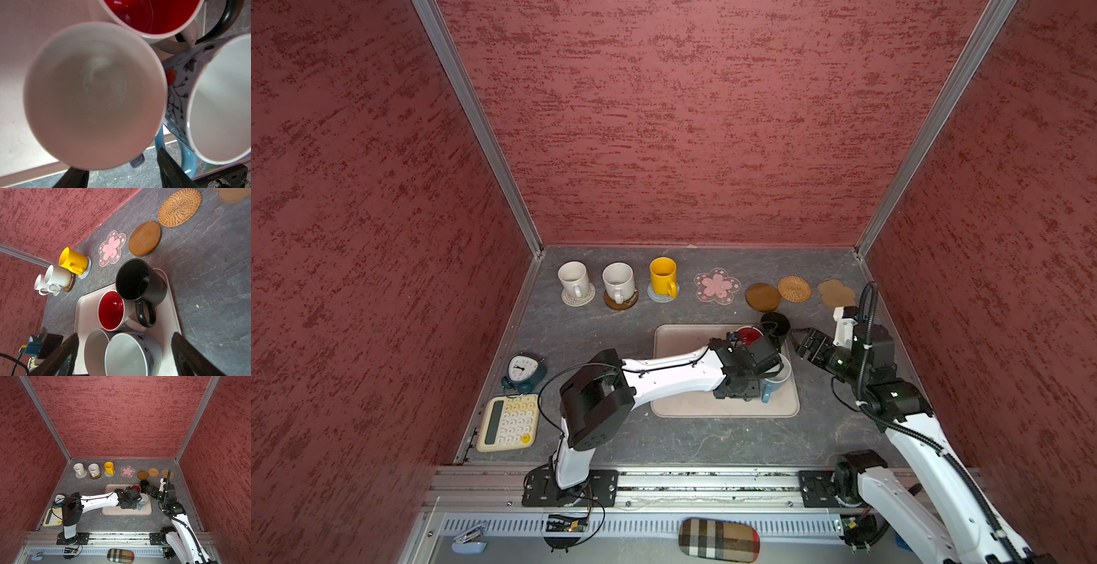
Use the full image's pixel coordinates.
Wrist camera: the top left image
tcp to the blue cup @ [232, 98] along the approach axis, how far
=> 2.1cm along the approach axis.
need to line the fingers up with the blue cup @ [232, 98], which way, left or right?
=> I'd say right.
